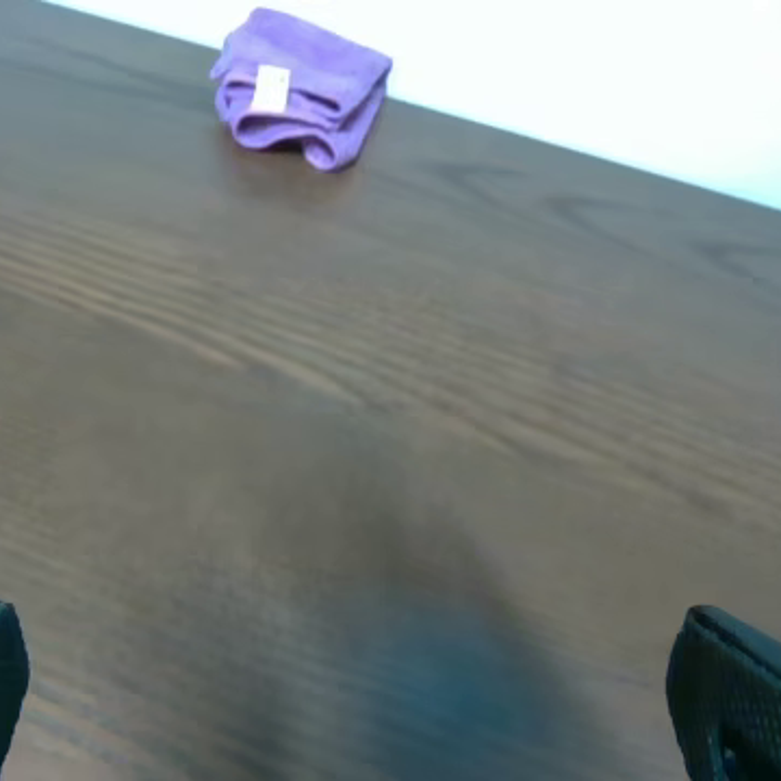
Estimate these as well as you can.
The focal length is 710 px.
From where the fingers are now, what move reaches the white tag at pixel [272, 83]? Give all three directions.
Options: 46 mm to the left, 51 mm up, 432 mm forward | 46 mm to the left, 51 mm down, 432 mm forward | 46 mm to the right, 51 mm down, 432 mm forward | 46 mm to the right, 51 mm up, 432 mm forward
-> 46 mm to the left, 51 mm up, 432 mm forward
